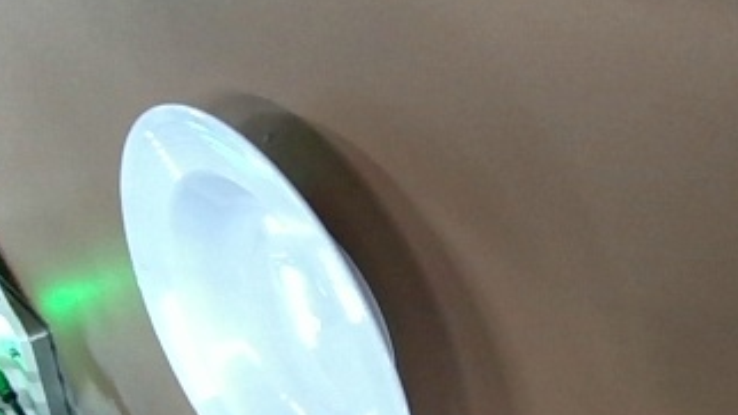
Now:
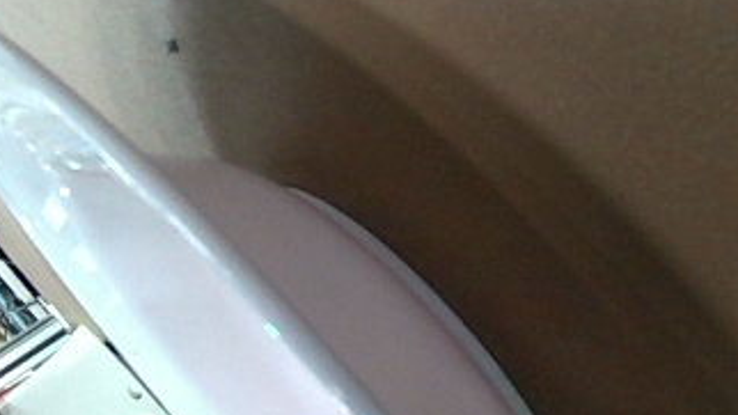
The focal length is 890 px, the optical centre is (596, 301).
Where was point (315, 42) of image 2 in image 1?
[358, 177]
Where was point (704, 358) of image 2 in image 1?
[471, 328]
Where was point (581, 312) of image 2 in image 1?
[432, 304]
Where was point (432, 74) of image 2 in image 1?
[406, 210]
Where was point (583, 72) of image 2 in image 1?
[459, 232]
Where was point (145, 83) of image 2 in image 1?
hidden
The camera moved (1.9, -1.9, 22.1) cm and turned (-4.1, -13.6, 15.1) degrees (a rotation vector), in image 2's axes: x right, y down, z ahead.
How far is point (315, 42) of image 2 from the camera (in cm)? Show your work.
In image 1: (358, 177)
Lens distortion: small
With the camera's turn undone = (358, 177) rotated by (4.1, 13.6, -15.1) degrees = (540, 155)
Shift in x = 540 - 315 = 225 px
Pixels from centre = 540 - 596 = -56 px
Depth = (focal length * move right - pixels from centre * move ahead) / shift = (890 * 1.9 - (-56) * 22.1) / 225 = (1691 - (-1237.6)) / 225 = 2928.6 / 225 = 13.0 cm
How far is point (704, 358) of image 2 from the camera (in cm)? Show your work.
In image 1: (471, 328)
Lens distortion: small
With the camera's turn undone = (471, 328) rotated by (4.1, 13.6, -15.1) degrees = (684, 268)
Shift in y = 268 - 358 = -90 px
Pixels from centre = 268 - 301 = -33 px
Depth = (focal length * move down - pixels from centre * move ahead) / shift = (890 * (-1.9) - (-33) * 22.1) / (-90) = (-1691 - (-729.3)) / (-90) = -961.7 / (-90) = 10.7 cm
